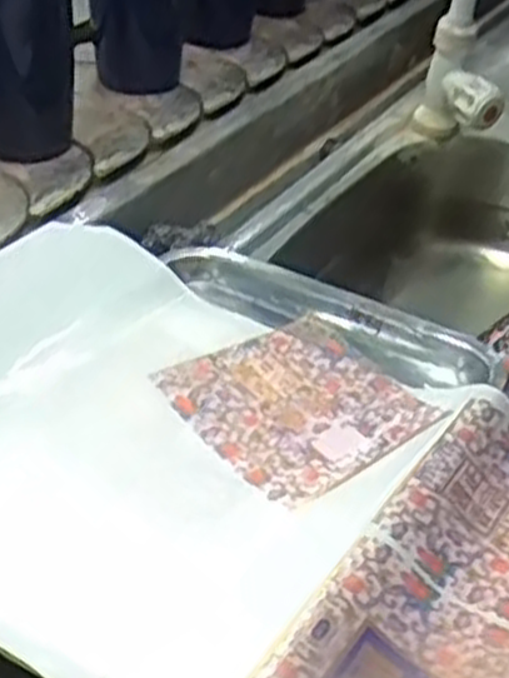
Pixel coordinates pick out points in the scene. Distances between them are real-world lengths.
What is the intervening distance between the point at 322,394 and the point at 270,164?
0.407 meters

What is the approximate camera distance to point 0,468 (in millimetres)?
526

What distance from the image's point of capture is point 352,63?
1023mm

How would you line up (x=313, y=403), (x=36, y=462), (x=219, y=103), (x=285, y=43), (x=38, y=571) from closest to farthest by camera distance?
(x=38, y=571), (x=36, y=462), (x=313, y=403), (x=219, y=103), (x=285, y=43)

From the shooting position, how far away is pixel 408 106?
99.6cm

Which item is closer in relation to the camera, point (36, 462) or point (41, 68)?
point (36, 462)

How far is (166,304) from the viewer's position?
2.169 ft

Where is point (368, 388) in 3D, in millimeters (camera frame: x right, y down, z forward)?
(72, 32, 609)

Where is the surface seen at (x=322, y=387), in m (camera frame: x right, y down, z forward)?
(0.043, 0.031, 0.608)

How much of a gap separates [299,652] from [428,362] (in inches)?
10.03

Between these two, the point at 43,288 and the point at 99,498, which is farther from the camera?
the point at 43,288

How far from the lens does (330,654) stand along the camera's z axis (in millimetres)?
416

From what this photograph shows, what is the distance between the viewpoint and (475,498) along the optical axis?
20.36 inches

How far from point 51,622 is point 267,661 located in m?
0.109

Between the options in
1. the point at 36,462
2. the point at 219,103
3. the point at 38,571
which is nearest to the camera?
the point at 38,571

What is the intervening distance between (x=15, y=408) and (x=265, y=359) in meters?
0.163

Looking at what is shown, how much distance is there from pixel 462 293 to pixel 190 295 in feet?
1.258

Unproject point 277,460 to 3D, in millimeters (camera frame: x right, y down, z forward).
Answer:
(13, 70, 546)

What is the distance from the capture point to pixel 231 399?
1.942ft

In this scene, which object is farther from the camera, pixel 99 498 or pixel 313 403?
pixel 313 403

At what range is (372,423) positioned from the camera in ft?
1.891

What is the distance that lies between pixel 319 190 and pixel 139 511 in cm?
41.7

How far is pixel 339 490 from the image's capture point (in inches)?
20.37
